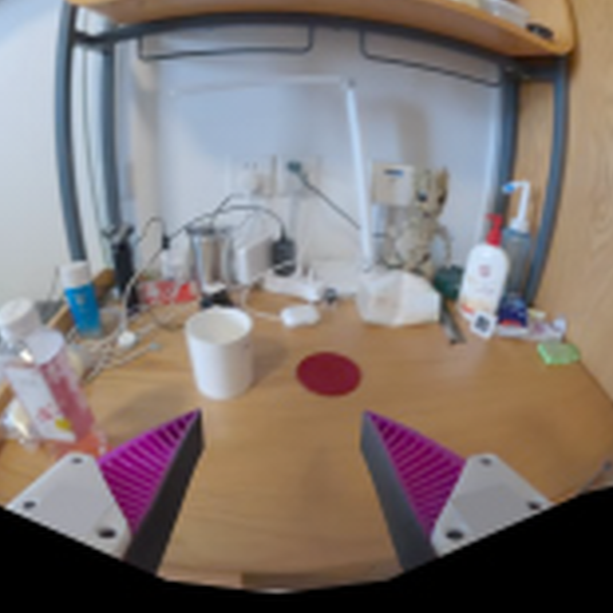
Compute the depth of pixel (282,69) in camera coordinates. ~0.606 m
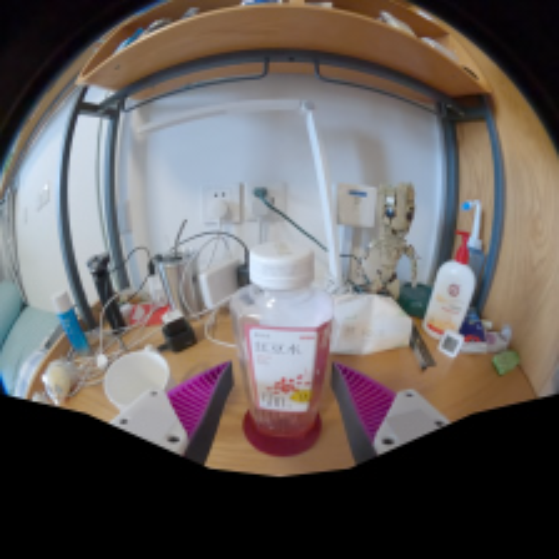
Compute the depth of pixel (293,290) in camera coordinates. ~0.098 m
